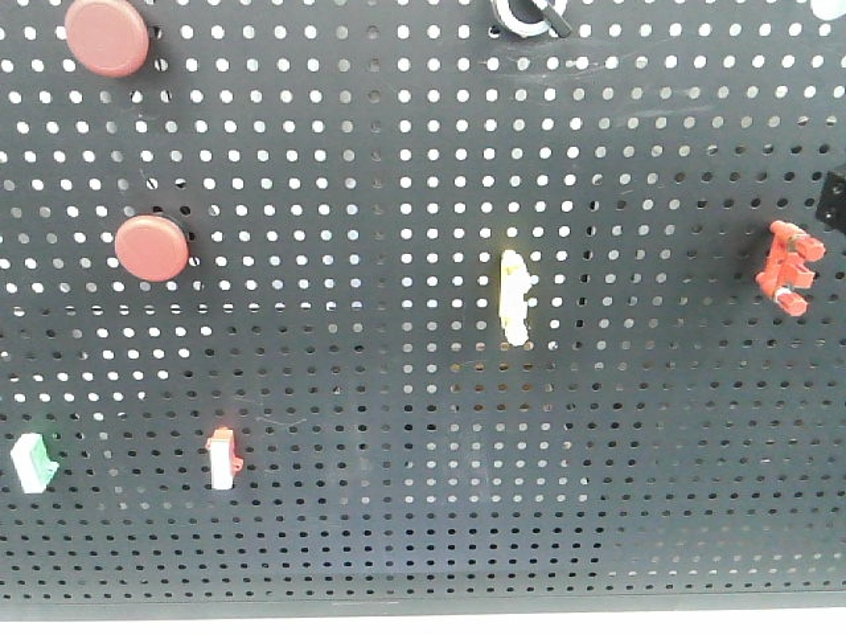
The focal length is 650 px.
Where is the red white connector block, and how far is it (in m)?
(225, 462), 0.437 m
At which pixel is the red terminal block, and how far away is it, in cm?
(787, 271), 37.4 cm
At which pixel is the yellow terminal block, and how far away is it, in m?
(513, 307), 0.367 m
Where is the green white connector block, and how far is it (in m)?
(35, 466), 0.432 m
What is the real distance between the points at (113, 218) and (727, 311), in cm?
38.3
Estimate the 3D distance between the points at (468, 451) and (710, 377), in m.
0.17
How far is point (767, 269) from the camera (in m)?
0.39
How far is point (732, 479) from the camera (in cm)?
47.4
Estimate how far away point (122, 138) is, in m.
0.36
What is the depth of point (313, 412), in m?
0.44
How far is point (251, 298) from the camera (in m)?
0.40
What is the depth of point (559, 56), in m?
0.35
